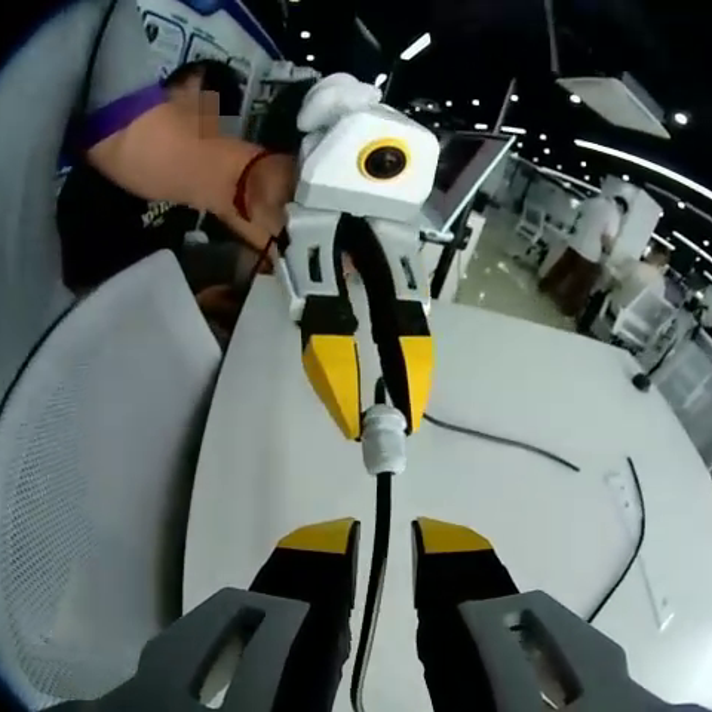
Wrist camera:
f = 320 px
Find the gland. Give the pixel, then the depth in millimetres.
(386, 436), 128 mm

